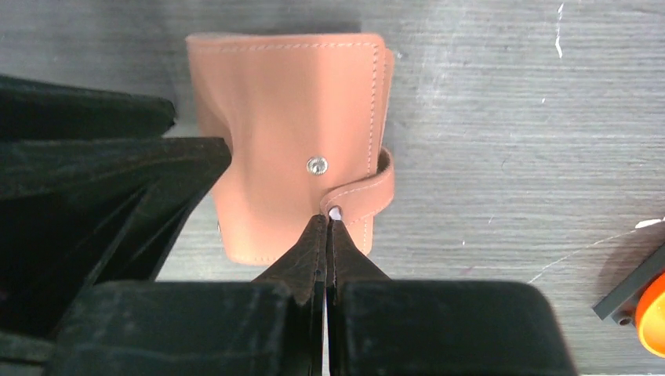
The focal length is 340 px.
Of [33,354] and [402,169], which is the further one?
[402,169]

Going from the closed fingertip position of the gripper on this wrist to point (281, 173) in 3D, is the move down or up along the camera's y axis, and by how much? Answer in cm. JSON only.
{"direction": "up", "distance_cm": 2.4}

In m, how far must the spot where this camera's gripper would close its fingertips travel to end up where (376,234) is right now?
0.050

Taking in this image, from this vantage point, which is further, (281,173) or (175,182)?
(281,173)

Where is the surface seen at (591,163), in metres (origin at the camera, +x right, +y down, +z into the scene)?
(0.132, -0.013, 0.172)

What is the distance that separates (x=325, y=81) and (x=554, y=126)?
0.374 ft

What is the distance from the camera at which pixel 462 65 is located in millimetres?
145

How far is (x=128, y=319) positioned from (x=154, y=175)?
0.086 meters

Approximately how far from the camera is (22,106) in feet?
0.321

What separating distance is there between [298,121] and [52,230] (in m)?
0.085

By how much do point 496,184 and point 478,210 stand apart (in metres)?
0.017

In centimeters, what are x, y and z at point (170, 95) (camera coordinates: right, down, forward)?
(-7.2, -4.1, 14.8)

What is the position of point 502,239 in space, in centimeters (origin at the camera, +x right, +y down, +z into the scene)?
(9.7, 2.9, 19.5)

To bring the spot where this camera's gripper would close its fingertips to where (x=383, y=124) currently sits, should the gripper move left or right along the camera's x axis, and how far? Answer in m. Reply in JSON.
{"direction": "right", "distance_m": 0.023}

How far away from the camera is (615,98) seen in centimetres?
15.5

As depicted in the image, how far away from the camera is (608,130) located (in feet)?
0.534

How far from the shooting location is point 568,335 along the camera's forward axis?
24.4 centimetres

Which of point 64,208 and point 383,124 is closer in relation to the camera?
point 64,208

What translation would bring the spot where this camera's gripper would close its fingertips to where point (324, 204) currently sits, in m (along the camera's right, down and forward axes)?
(-0.002, -0.010, 0.004)

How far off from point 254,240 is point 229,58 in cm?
8.5

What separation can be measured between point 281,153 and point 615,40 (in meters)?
0.149

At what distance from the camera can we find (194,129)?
15.6 centimetres

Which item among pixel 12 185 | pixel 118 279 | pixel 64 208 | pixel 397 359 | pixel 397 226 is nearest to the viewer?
pixel 397 359

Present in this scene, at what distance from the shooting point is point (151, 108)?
0.448 ft

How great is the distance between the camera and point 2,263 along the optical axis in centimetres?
7.9

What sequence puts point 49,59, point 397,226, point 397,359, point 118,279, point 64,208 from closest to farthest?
point 397,359
point 64,208
point 118,279
point 49,59
point 397,226

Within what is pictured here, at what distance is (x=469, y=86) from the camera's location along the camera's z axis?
150 mm
